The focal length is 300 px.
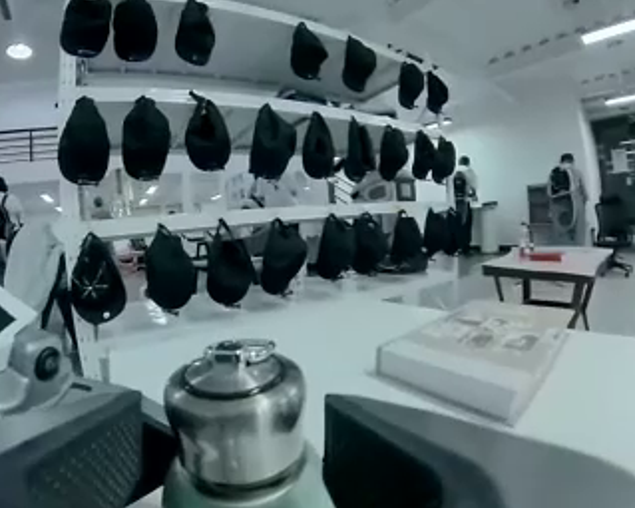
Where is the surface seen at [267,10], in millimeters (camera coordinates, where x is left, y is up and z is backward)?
(150, 1000, -1025)

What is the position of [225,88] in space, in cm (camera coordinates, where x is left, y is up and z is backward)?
(48.1, 94.8, -151.5)

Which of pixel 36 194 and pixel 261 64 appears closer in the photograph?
pixel 261 64

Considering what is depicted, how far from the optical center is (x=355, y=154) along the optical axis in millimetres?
1253

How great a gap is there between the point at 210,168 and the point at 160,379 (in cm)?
73.0

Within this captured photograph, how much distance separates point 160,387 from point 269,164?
82.5 centimetres

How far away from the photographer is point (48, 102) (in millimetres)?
4233

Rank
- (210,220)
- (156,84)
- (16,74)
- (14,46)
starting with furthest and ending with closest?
(16,74) → (14,46) → (156,84) → (210,220)

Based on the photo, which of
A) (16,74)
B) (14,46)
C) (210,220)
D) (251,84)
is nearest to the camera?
(210,220)

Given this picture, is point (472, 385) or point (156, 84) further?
point (156, 84)

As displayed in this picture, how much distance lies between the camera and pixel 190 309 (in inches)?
41.64

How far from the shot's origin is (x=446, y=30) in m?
2.815

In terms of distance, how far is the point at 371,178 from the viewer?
1.811 meters

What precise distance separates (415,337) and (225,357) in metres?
0.341

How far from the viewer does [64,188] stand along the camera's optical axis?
622mm

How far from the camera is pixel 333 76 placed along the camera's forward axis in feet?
5.391

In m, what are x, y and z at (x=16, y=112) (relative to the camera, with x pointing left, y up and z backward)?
(5.991, 3.014, -3.819)

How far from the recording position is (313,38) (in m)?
1.063

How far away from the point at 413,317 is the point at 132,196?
809 mm

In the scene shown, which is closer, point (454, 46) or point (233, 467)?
point (233, 467)

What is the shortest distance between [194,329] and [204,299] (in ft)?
1.161

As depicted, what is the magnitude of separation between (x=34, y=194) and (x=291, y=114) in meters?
6.676

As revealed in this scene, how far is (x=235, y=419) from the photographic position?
85 millimetres
